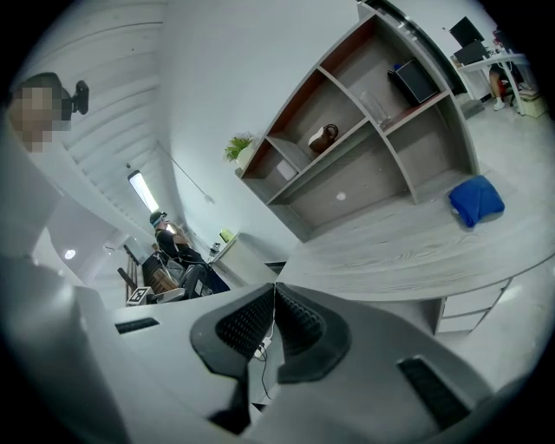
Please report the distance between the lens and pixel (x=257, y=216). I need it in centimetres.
About 122.0 cm

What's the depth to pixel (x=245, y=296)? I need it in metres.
About 0.082 m

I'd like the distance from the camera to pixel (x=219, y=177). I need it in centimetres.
About 112.2 cm

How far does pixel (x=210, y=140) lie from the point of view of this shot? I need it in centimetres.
About 85.5 cm

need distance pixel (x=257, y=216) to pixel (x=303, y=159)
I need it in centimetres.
About 77.9 cm

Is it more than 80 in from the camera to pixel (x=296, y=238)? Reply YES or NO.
NO

